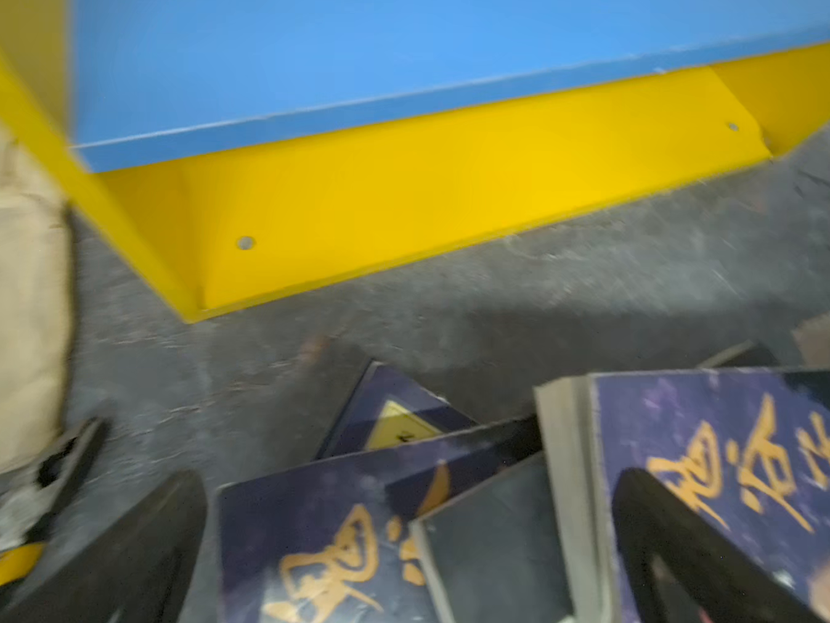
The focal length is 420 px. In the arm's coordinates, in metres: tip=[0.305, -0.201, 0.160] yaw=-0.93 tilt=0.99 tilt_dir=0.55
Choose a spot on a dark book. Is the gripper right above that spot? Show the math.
Dark book: pixel (321, 569)
Where the gripper would land: (369, 506)
Offset right in the picture ≈ -0.019 m
Offset up in the picture ≈ -0.020 m
Picture right, in the arm's axes = (cos(yaw), sin(yaw)) = (cos(-0.93), sin(-0.93)) = (0.598, -0.802)
Picture up, in the arm's axes = (-sin(yaw), cos(yaw)) = (0.802, 0.598)
Move = offset right × picture right + offset up × picture up = -0.019 × (0.598, -0.802) + (-0.020) × (0.802, 0.598) = (-0.027, 0.003) m
Goal = tip + move = (0.305, -0.201) + (-0.027, 0.003) = (0.278, -0.198) m
Distance to move = √((-0.027)² + 0.003²) = 0.027 m
Lined up (within 0.02 m)? 0.027 ≥ 0.02, so no
